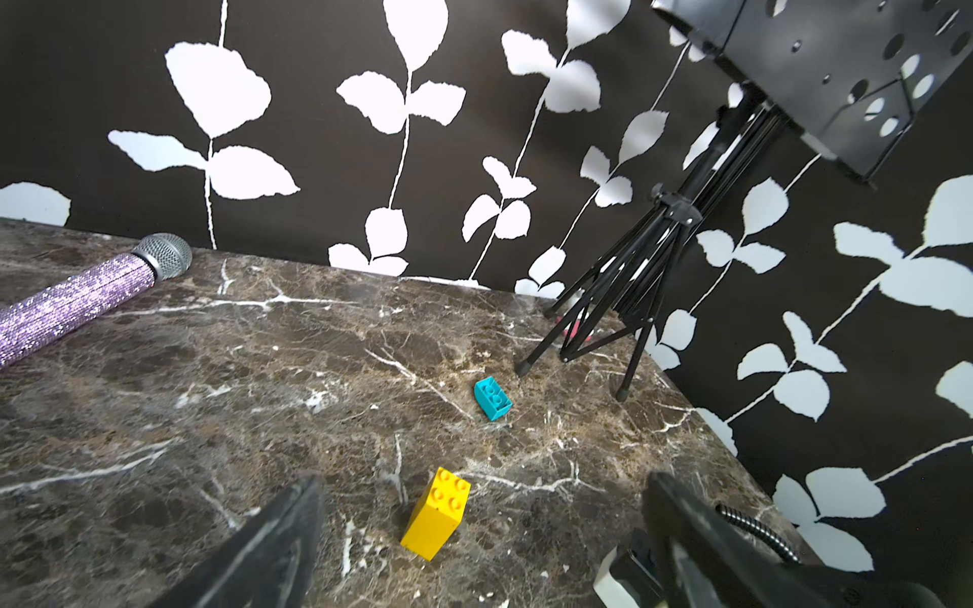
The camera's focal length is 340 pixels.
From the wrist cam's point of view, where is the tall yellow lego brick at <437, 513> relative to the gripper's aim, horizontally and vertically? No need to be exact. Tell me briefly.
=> 32 mm left and 180 mm down, then it's aligned.
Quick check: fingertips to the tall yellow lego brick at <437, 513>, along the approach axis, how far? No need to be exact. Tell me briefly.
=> Around 107 mm to go.
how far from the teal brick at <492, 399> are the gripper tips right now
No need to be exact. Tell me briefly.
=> Close to 373 mm.
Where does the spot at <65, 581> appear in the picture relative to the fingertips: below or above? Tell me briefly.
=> In the picture, the spot at <65, 581> is below the fingertips.
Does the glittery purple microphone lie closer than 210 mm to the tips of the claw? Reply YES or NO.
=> NO.
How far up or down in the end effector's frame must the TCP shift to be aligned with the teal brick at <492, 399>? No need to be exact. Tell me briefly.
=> It's 236 mm down in the gripper's frame.
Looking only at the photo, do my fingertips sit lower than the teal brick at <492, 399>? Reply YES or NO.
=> YES.
